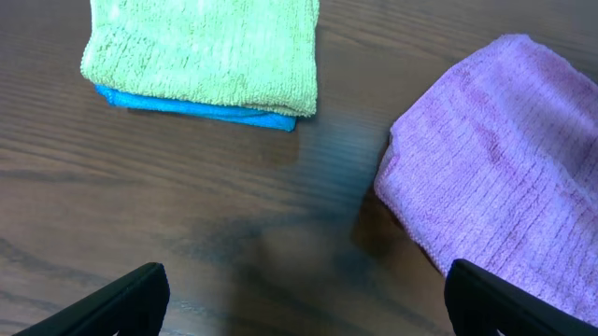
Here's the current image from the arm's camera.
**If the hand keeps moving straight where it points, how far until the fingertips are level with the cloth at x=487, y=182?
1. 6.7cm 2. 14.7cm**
2.

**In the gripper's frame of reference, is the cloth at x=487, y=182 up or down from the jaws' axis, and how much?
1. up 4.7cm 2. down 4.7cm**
2.

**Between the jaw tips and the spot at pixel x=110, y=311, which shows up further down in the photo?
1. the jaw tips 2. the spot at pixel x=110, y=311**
2.

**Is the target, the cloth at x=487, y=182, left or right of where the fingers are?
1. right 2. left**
1.

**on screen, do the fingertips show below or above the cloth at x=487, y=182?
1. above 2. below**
2.

